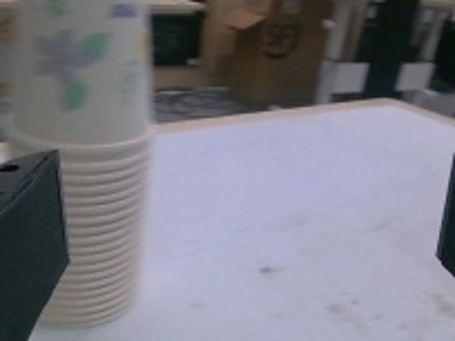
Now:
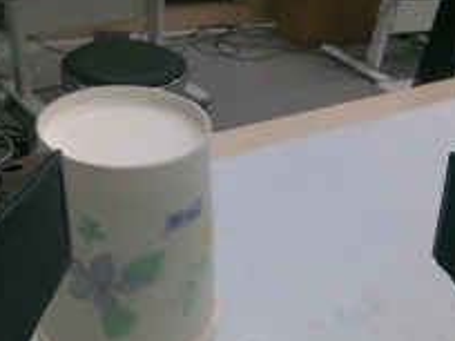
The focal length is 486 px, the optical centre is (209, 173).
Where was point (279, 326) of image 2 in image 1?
[214, 230]
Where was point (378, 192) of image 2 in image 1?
[305, 156]
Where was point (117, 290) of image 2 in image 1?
[70, 62]
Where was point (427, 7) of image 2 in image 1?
[361, 69]
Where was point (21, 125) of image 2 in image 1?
out of view
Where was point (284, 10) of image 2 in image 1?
[235, 74]
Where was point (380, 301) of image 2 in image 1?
[302, 218]
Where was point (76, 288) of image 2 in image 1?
[39, 63]
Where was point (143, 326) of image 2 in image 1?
[90, 101]
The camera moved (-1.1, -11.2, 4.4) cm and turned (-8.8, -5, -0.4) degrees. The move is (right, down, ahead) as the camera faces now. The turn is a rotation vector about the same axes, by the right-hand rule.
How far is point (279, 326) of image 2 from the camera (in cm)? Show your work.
In image 1: (214, 230)
Lens distortion: small
With the camera's turn undone = (214, 230) rotated by (8.8, 5, 0.4) degrees = (256, 155)
Shift in y = 155 - 326 = -171 px
Pixels from centre = 155 - 173 = -18 px
Depth = (focal length * move down - pixels from centre * move ahead) / shift = (486 * (-11.2) - (-18) * 4.4) / (-171) = (-5443.2 - (-79.2)) / (-171) = -5364 / (-171) = 31.4 cm
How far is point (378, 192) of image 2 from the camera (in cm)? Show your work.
In image 1: (305, 156)
Lens distortion: small
With the camera's turn undone = (305, 156) rotated by (8.8, 5, 0.4) degrees = (353, 80)
Shift in y = 80 - 192 = -112 px
Pixels from centre = 80 - 173 = -93 px
Depth = (focal length * move down - pixels from centre * move ahead) / shift = (486 * (-11.2) - (-93) * 4.4) / (-112) = (-5443.2 - (-409.2)) / (-112) = -5034 / (-112) = 44.9 cm
